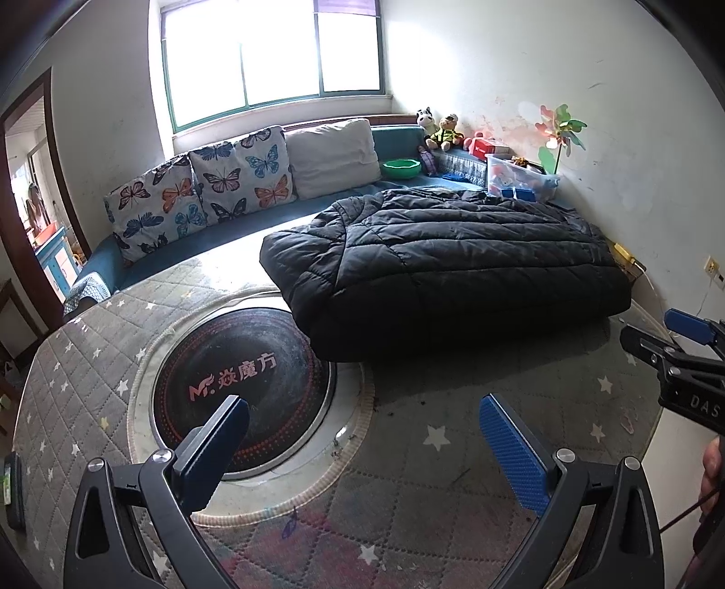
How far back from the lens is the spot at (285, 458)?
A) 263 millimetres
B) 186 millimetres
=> A
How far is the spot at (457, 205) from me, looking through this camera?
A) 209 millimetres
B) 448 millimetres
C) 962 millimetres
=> B
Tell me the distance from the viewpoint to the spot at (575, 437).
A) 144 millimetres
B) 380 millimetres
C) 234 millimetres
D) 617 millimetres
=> C
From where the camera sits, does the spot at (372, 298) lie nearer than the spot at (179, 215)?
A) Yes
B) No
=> A
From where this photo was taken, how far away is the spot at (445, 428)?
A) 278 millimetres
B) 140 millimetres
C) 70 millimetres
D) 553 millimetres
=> A
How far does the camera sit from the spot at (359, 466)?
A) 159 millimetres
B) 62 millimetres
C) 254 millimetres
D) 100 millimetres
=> C
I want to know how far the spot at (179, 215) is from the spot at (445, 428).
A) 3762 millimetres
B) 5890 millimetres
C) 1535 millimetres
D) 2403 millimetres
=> C
